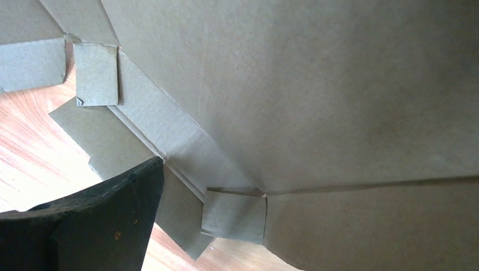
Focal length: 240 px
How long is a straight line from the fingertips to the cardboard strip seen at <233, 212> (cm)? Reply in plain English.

It's 3.0 cm.

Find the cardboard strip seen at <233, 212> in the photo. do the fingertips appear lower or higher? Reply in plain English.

In the photo, the fingertips appear higher than the cardboard strip seen at <233, 212>.

